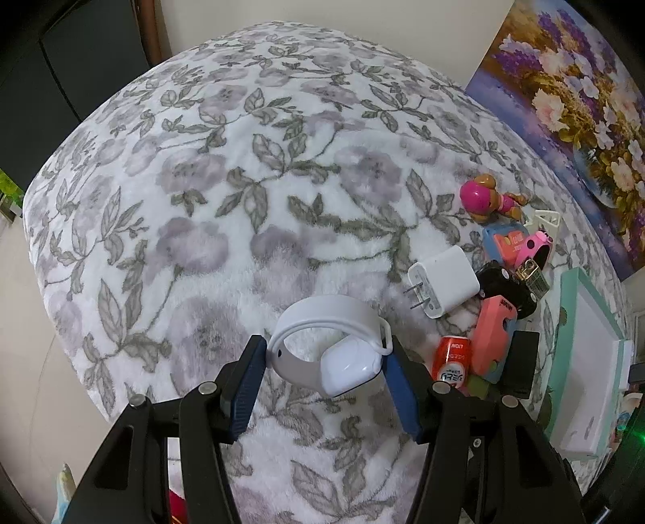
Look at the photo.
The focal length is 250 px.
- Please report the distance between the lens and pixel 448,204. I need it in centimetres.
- 20.9 centimetres
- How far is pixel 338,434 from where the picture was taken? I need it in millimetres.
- 143 millimetres
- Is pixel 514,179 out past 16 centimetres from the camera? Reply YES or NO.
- YES
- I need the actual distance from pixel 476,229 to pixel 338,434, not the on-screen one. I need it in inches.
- 8.5 inches
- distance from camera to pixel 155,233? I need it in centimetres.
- 16.9 centimetres
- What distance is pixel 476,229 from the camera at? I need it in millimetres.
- 205 millimetres
